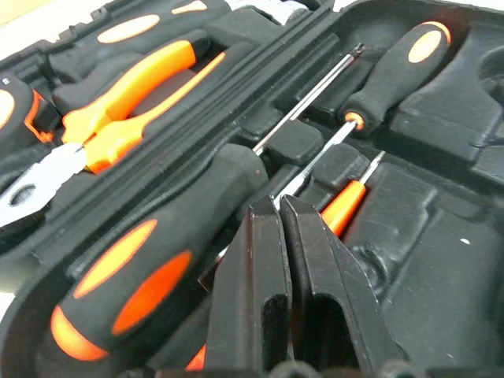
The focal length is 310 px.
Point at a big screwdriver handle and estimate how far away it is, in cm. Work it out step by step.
Pixel: (406, 66)
Opposite edges: (381, 59), (412, 92)
Span in pixels = sqrt((412 - 381)**2 + (92 - 59)**2) = 45 px
Real span ~ 2.2 cm
Distance from the camera = focal length * real span / span in pixels = 310 * 2.2 / 45 = 15.2 cm
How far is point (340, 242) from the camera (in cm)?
7.1
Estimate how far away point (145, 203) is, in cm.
11.5
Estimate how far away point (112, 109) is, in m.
0.14
